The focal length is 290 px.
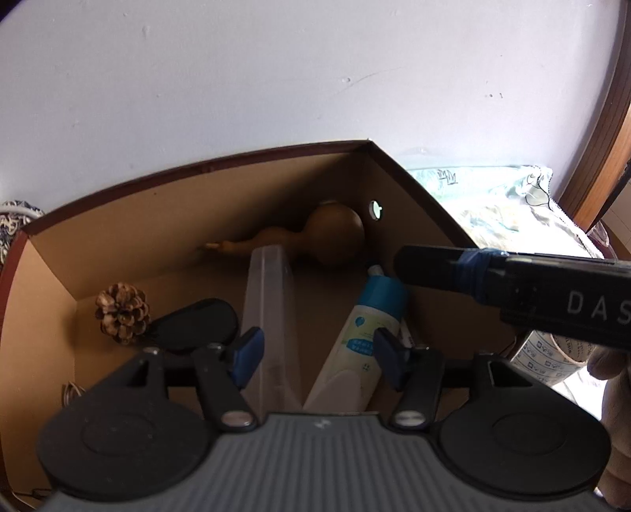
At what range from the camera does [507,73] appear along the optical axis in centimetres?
26.3

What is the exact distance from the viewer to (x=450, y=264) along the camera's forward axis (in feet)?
0.340

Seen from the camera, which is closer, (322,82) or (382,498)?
(382,498)

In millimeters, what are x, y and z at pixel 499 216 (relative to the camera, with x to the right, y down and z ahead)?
(257, -65, 373)

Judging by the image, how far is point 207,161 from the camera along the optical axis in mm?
197

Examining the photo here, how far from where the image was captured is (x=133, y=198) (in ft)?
0.599

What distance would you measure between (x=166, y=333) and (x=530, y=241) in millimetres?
445

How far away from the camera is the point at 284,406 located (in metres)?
0.149

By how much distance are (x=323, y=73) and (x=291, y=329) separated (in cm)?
21.2

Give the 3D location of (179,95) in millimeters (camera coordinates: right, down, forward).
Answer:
(-115, -131, 184)

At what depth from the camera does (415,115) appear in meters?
0.279

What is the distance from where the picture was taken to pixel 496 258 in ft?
0.283

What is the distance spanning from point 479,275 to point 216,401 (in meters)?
0.091

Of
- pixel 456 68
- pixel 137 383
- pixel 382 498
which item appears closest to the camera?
pixel 382 498

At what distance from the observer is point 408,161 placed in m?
0.325

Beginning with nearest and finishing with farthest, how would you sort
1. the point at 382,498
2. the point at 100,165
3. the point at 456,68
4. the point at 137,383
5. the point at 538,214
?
the point at 382,498 < the point at 137,383 < the point at 100,165 < the point at 456,68 < the point at 538,214

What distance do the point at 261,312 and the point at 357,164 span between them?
15.2 cm

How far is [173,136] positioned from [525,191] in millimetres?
520

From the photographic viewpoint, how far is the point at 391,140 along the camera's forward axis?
0.294 metres

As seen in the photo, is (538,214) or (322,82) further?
(538,214)

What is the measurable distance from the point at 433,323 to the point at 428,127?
22.0 cm

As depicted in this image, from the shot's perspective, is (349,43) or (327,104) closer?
(349,43)

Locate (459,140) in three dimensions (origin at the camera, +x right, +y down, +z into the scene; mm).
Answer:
(172, -155, 325)
